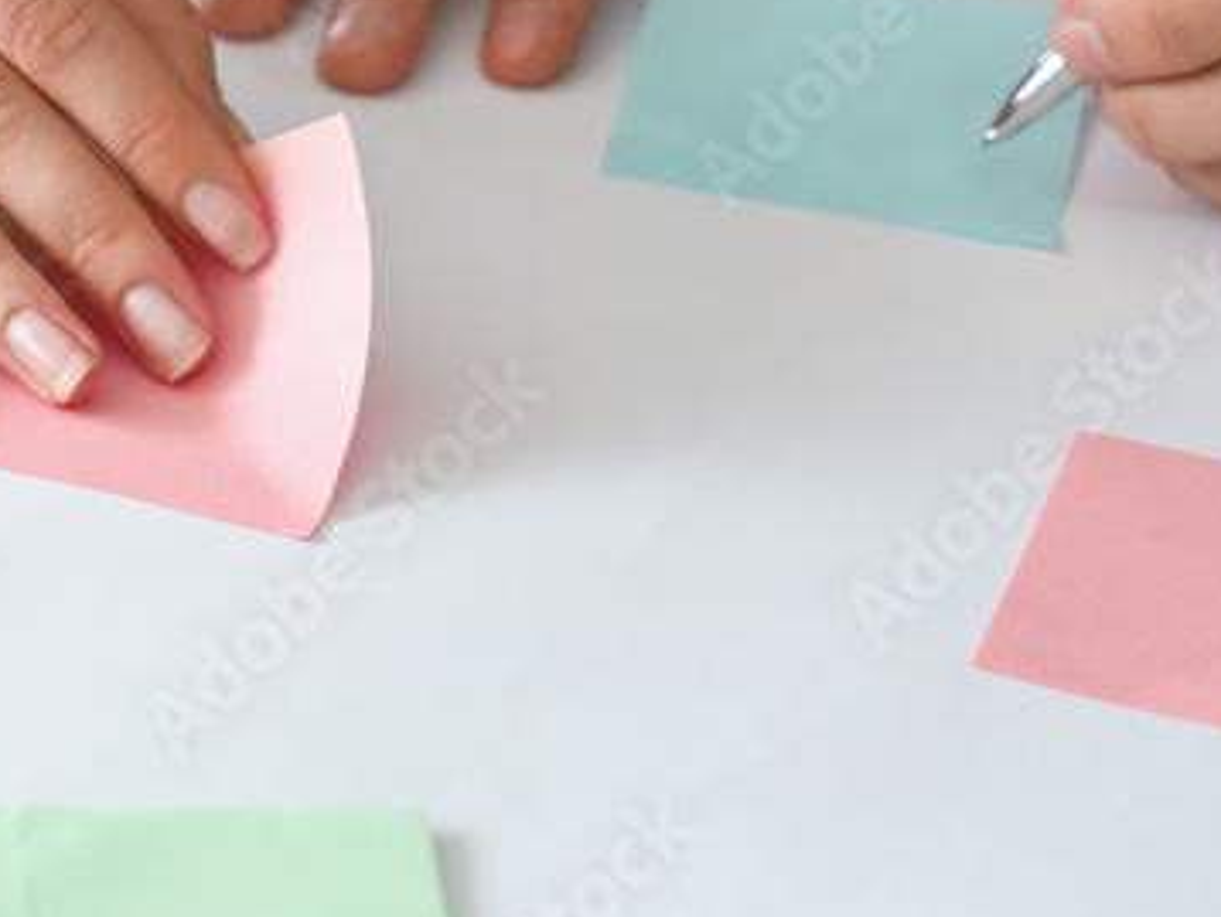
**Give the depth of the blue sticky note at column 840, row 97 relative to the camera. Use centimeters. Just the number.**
68.6

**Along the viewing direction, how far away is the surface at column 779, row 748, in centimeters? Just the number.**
57.5

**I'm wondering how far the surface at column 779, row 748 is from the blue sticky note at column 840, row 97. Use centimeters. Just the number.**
14.3

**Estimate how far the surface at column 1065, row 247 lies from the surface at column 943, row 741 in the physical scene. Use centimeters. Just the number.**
10.8

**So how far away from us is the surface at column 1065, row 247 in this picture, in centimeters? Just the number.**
65.8

